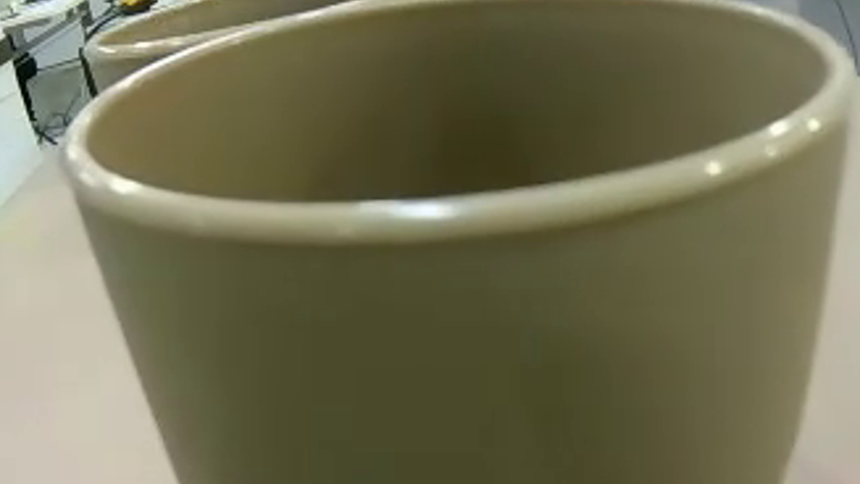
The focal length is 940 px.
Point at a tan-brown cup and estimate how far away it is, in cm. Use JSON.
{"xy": [464, 266], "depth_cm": 6.1}
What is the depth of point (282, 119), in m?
0.121
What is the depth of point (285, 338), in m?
0.066
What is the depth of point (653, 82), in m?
0.114
